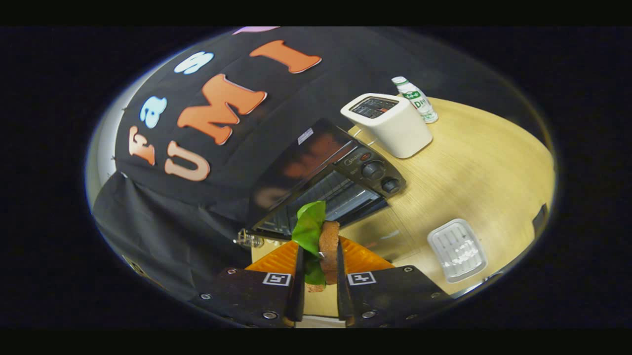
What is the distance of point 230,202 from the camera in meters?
1.027

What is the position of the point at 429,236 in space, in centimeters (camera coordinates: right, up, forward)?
(19.6, -10.9, 22.7)

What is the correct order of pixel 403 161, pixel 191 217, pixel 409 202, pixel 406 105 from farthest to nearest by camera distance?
1. pixel 191 217
2. pixel 403 161
3. pixel 409 202
4. pixel 406 105

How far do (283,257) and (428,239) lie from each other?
0.858ft

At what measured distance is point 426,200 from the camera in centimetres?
27.8

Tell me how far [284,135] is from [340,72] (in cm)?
43.5

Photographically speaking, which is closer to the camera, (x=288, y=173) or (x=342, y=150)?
(x=342, y=150)

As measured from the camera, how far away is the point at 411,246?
251 mm

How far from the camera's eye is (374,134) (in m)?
0.322

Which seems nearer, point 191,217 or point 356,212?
point 356,212

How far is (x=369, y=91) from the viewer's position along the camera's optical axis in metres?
0.600

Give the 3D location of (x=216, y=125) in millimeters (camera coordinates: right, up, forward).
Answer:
(-498, 320, 610)

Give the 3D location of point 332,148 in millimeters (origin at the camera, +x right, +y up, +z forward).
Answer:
(21, 71, 272)

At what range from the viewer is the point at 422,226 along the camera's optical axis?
257mm

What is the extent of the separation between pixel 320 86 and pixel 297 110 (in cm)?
16.6

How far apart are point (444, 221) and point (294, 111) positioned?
0.706 metres

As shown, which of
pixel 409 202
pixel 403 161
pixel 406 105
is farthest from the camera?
pixel 403 161

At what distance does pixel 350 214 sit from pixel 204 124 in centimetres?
79.3

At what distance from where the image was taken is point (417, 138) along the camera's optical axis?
0.308 meters

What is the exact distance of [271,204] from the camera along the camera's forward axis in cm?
32.2

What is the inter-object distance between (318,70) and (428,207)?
2.232ft

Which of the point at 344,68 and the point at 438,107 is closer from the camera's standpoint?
the point at 438,107

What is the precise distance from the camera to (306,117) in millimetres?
676
